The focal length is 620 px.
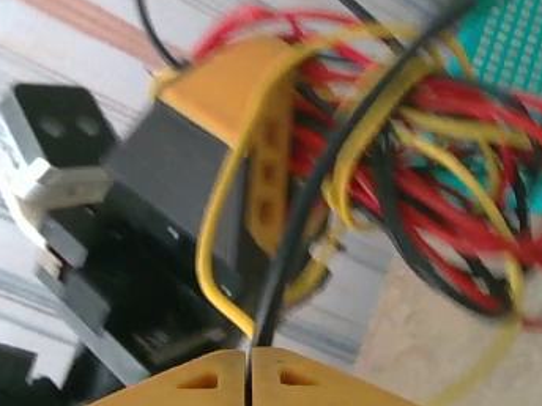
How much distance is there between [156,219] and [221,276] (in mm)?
31

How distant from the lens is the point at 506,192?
7.12 inches

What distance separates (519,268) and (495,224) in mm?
13

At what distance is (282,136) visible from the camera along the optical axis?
0.185 metres

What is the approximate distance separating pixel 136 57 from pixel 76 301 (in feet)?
1.809

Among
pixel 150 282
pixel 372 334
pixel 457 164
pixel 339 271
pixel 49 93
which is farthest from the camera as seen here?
pixel 339 271

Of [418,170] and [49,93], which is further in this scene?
[49,93]

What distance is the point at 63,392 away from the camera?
0.241 meters

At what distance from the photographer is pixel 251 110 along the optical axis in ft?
0.568

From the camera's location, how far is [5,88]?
2.117 feet

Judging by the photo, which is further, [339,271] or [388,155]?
[339,271]

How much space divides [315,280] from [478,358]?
36.4 cm

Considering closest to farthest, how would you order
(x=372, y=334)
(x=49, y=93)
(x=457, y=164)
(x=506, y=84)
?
(x=457, y=164) → (x=49, y=93) → (x=506, y=84) → (x=372, y=334)

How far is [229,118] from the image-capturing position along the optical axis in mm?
175

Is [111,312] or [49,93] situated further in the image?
[49,93]

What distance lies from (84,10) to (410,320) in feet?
1.590

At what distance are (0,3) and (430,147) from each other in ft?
2.009

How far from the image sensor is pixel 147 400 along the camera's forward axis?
7.7 centimetres

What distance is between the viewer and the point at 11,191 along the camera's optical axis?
0.226m

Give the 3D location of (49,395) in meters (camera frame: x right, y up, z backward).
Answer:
(-0.084, -0.073, -0.237)

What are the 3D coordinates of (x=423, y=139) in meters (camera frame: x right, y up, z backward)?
(0.042, 0.018, -0.173)

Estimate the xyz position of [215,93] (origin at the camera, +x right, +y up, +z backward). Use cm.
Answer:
(-1.6, 3.2, -18.1)

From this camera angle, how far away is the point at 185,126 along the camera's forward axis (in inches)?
7.15
